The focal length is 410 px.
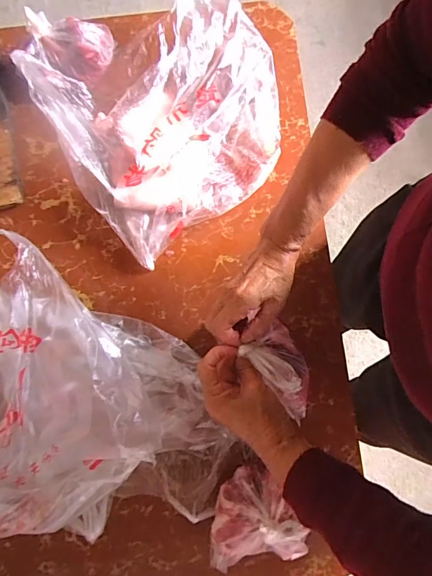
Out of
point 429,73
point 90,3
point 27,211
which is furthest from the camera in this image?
point 90,3

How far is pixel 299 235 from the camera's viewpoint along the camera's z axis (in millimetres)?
411

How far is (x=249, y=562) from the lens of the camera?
0.487 meters

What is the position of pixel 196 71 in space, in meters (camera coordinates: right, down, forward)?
(-0.024, -0.279, 0.513)

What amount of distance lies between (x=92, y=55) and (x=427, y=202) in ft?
1.572

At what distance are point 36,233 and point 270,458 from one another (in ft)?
1.392

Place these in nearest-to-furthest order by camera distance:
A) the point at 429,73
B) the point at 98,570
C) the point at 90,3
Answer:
the point at 429,73, the point at 98,570, the point at 90,3

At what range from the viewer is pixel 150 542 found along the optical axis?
0.501 meters

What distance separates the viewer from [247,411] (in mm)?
392

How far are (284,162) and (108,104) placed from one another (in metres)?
0.273

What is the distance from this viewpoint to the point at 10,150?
575 mm

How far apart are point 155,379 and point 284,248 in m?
0.228

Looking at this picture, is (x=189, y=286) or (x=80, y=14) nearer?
(x=189, y=286)

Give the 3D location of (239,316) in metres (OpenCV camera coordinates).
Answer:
(0.024, 0.028, 0.410)

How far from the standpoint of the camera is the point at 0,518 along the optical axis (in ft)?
1.226

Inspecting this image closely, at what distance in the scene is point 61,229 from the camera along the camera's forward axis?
22.35 inches

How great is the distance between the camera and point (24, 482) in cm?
40.1

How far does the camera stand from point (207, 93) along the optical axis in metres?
0.522

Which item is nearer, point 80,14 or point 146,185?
point 146,185

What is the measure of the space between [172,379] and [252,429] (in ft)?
0.475

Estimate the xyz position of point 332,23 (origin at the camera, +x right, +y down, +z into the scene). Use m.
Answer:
(0.382, -0.865, 1.286)

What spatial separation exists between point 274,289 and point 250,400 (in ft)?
0.366

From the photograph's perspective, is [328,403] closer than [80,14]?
Yes
